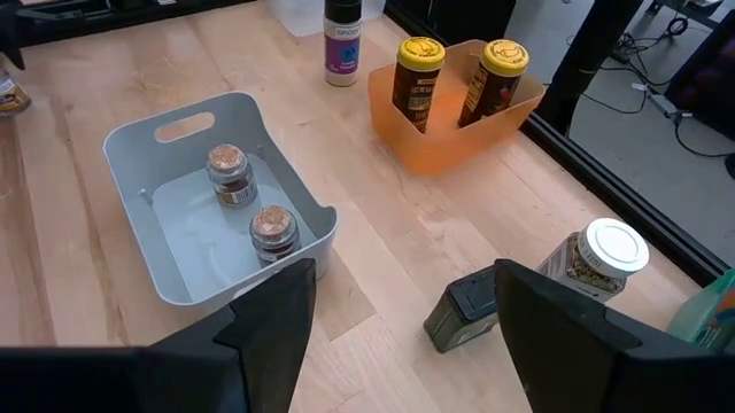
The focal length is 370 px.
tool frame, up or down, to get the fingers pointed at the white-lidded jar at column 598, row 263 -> down
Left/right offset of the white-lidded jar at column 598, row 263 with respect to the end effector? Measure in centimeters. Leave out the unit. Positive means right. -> +15.1
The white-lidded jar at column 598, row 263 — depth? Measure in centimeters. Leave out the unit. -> 26.0
